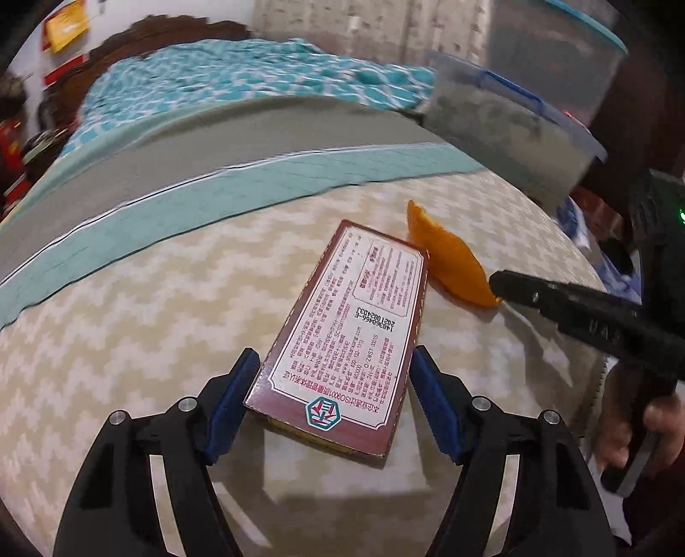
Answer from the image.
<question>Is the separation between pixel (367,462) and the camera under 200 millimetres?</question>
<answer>yes</answer>
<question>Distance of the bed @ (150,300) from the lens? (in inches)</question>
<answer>It's about 5 inches away.</answer>
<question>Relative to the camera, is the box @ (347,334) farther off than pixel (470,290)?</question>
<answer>no</answer>
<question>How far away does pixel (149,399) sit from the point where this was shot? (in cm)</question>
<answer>The camera is 10 centimetres from pixel (149,399).</answer>
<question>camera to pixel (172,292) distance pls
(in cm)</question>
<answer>I'd say 14 centimetres.</answer>
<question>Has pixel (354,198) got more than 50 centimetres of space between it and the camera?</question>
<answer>no</answer>
